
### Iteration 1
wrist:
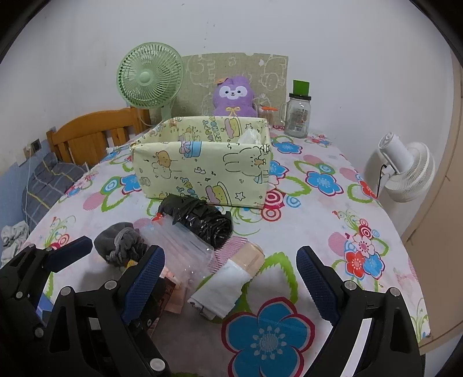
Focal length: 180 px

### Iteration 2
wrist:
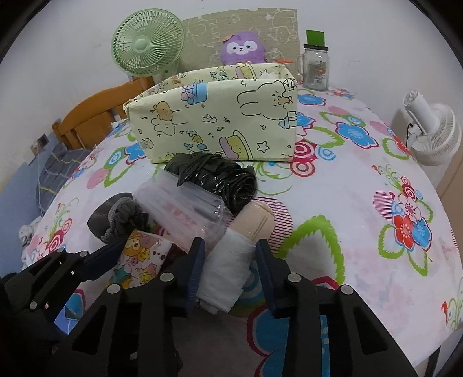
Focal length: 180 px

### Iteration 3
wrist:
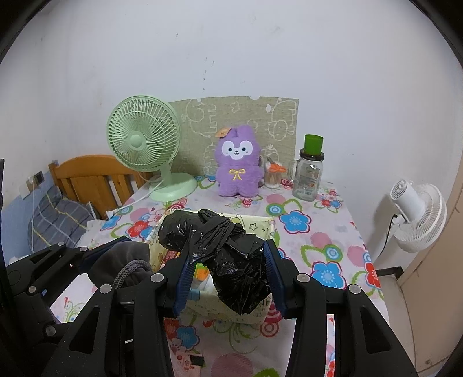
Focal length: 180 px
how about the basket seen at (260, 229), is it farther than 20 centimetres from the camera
Yes

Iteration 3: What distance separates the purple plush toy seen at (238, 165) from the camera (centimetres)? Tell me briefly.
The camera is 49.6 centimetres from the purple plush toy seen at (238, 165).

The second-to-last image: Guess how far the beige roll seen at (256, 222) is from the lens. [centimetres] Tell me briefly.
Estimated at 12.5 centimetres.

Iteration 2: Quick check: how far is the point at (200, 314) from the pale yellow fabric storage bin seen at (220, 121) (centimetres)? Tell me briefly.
My estimate is 17.1 centimetres.

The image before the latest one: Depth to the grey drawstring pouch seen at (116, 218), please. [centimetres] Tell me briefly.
It's roughly 13.1 centimetres from the lens.

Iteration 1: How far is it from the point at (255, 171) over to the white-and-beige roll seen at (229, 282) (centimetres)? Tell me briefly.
Roughly 13.1 centimetres in a straight line.

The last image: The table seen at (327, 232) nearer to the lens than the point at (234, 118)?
Yes

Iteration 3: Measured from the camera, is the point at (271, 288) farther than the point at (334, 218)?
No

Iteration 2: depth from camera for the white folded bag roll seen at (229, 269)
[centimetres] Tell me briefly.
10.7 centimetres, roughly.

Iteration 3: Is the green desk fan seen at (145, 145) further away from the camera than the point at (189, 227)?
Yes

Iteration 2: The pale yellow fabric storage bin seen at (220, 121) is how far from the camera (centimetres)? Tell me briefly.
16.8 centimetres, roughly.

